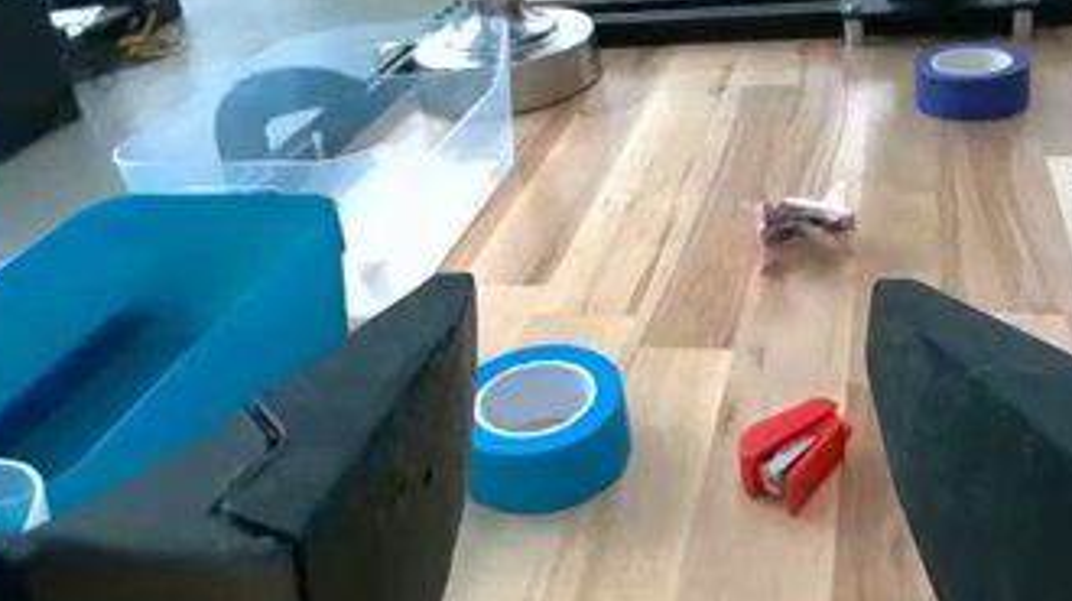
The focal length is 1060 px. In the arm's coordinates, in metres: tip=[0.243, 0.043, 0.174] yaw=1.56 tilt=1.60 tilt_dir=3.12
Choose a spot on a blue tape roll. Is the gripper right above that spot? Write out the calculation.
Blue tape roll: pixel (550, 391)
Spot straight below the gripper: below the image
Offset right in the image ≈ -0.040 m
Offset up in the image ≈ 0.236 m
Image right, in the arm's axes = (cos(yaw), sin(yaw)) = (cos(1.56), sin(1.56)) = (0.011, 1.000)
Image up, in the arm's axes = (-sin(yaw), cos(yaw)) = (-1.000, 0.011)
Move = offset right × image right + offset up × image up = -0.040 × (0.011, 1.000) + 0.236 × (-1.000, 0.011) = (-0.236, -0.037) m
Goal = tip + move = (0.243, 0.043) + (-0.236, -0.037) = (0.007, 0.006) m
Distance to move = √((-0.236)² + (-0.037)²) = 0.239 m
Lined up (within 0.02 m)? 0.239 ≥ 0.02, so no
